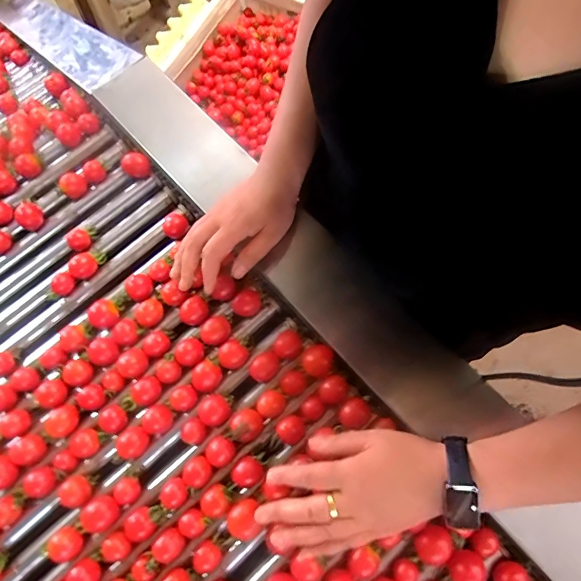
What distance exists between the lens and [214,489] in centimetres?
39.4

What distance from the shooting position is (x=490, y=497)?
32.1 cm

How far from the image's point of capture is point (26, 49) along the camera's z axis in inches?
28.83

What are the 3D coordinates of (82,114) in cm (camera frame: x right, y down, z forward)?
(-25.7, -21.7, 52.0)

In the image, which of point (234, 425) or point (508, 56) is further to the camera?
point (234, 425)

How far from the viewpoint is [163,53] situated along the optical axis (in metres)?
0.919

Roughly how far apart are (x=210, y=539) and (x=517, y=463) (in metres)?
0.275

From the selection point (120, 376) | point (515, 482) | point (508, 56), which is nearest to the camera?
point (508, 56)

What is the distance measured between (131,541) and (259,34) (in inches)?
39.95

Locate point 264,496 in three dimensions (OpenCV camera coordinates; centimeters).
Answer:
(-2.4, 19.3, 39.6)

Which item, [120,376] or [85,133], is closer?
[120,376]

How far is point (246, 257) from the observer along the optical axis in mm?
413

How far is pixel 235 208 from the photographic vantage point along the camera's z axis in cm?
40.6

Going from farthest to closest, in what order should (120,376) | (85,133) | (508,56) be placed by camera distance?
(85,133) → (120,376) → (508,56)

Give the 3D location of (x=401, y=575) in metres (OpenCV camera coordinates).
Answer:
(0.097, 0.251, 0.372)

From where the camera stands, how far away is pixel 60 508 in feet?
1.360

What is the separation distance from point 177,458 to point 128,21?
170.0 centimetres

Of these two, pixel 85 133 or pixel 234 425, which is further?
pixel 85 133

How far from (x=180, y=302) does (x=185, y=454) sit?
0.155 metres

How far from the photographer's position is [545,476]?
0.315 metres

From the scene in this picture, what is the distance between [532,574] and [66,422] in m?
0.455

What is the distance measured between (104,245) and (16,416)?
0.652ft

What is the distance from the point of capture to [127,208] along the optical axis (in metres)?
0.509
